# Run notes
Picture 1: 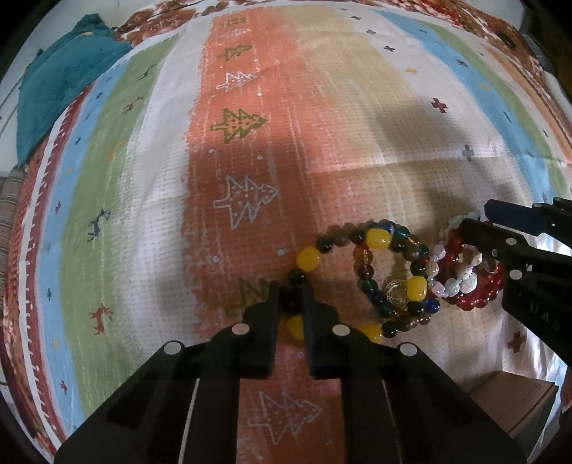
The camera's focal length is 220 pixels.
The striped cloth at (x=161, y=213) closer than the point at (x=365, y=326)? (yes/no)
No
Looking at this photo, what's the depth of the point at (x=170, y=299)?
Approx. 12.0 centimeters
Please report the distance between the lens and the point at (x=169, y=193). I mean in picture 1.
Approx. 14.0 centimeters
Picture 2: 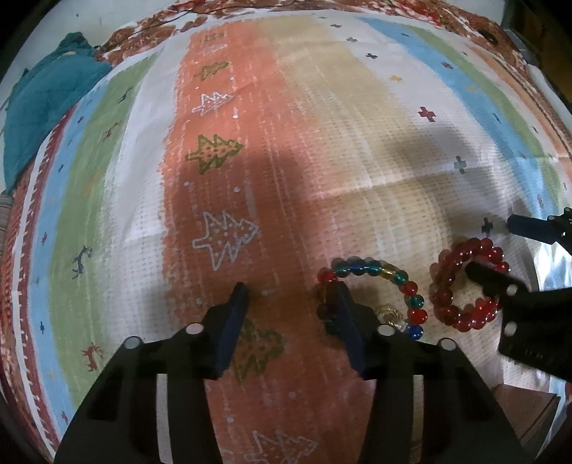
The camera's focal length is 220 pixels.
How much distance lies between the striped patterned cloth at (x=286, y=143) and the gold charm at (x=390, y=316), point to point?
Approx. 13.3 centimeters
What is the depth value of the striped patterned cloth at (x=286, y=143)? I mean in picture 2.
Approx. 14.8 centimeters
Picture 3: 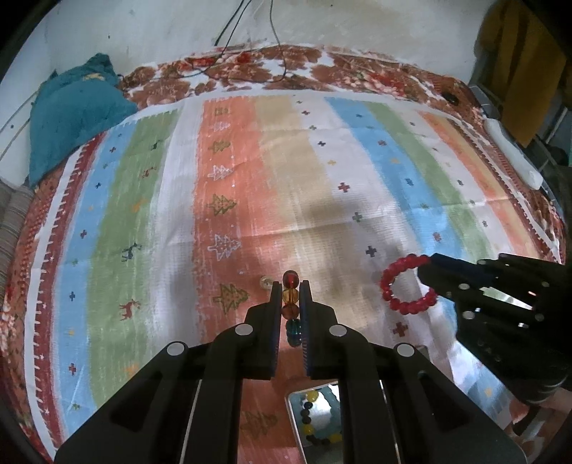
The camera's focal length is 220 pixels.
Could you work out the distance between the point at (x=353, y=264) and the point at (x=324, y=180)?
Approx. 14.7 centimeters
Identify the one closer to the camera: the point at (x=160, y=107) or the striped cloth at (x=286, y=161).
The striped cloth at (x=286, y=161)
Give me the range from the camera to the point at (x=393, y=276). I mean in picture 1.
Approx. 12.0 centimeters
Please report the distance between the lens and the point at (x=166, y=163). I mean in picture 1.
Approx. 14.8 centimeters
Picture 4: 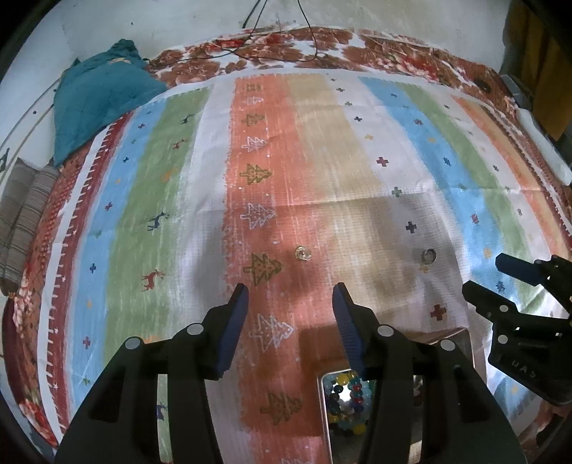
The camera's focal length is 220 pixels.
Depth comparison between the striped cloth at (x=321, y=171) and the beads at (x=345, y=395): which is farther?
The striped cloth
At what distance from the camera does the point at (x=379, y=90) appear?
Approx. 42.1 centimeters
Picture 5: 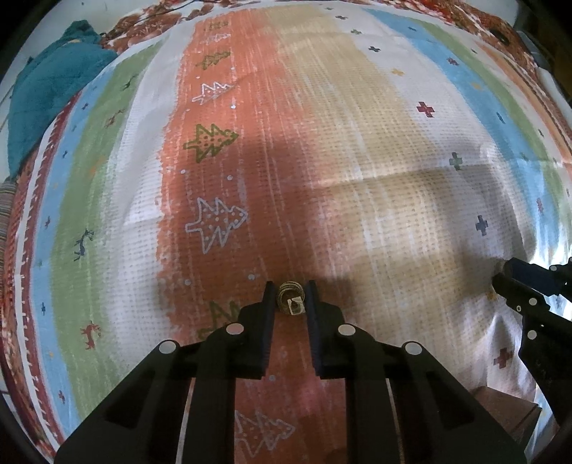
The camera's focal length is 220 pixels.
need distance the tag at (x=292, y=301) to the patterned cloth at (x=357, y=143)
Approx. 11.8 centimeters
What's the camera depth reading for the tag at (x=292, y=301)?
Approx. 11.6 centimeters
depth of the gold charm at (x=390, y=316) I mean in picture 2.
Approx. 11.0 centimeters
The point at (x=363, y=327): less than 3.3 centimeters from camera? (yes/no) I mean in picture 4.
No
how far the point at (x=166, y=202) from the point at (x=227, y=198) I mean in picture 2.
Approx. 4.6 centimeters
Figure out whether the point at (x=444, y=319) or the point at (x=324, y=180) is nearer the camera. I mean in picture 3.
The point at (x=444, y=319)
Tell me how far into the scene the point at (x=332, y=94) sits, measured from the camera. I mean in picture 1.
Approx. 15.9 centimeters
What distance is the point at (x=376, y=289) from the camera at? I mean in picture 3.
Approx. 26.2 centimeters
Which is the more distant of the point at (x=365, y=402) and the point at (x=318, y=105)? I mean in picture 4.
The point at (x=318, y=105)
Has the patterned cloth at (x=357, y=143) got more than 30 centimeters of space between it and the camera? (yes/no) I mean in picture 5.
No
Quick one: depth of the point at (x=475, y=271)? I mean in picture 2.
Approx. 10.9 centimeters
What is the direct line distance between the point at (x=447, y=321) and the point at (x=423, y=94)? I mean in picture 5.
Approx. 20.6 centimeters
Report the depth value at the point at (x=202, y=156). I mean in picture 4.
Approx. 31.5 centimeters
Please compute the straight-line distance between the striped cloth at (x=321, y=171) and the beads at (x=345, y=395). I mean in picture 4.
Approx. 27.9 centimeters
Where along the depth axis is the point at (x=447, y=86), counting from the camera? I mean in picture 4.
Approx. 49.4 centimeters
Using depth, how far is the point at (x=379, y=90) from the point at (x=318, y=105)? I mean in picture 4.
Approx. 19.9 centimeters
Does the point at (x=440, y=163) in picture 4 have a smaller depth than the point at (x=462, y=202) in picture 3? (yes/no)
Yes
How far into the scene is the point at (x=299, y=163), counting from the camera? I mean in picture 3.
Approx. 36.1 centimeters
